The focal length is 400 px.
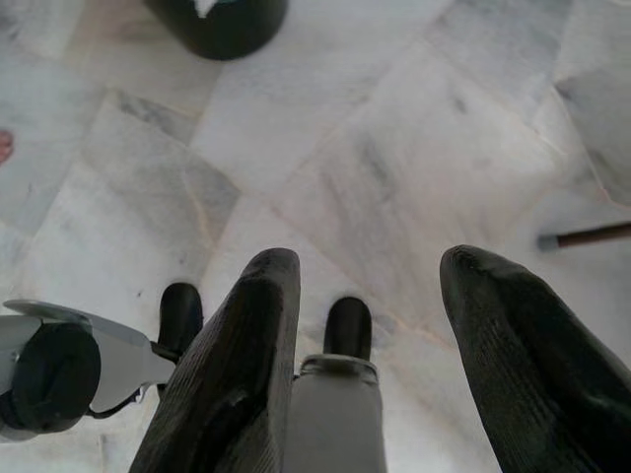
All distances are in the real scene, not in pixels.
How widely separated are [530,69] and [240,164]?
0.507 m

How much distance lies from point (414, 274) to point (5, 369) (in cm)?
51.5

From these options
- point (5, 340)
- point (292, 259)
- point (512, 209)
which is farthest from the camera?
point (512, 209)

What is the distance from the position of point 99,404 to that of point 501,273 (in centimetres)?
39.9

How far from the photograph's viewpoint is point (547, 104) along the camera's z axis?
64.0 cm

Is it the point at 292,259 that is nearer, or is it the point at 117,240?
the point at 292,259

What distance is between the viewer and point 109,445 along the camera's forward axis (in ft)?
2.156

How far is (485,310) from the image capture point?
0.244 feet

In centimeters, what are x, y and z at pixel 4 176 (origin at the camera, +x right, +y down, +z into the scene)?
(-57.5, -10.4, 72.7)

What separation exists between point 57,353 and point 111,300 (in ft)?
1.298

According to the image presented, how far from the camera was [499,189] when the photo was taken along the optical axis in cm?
63.3

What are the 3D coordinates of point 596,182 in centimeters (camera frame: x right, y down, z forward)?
(44.2, -7.9, 62.0)

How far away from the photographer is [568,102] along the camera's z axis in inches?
25.07

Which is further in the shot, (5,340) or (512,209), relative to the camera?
(512,209)

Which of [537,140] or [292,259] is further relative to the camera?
[537,140]

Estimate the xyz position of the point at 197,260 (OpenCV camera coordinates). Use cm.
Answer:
(-19.9, 4.6, 66.6)

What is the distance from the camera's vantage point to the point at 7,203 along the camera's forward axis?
28.37 inches

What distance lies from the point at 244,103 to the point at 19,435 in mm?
549

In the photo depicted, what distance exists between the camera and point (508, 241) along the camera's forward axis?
62.2cm

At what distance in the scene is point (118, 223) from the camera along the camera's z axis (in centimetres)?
68.9

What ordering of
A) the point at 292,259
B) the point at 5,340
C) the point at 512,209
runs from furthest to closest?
the point at 512,209, the point at 5,340, the point at 292,259

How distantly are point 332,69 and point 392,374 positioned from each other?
51.3 centimetres

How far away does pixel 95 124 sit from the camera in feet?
2.351
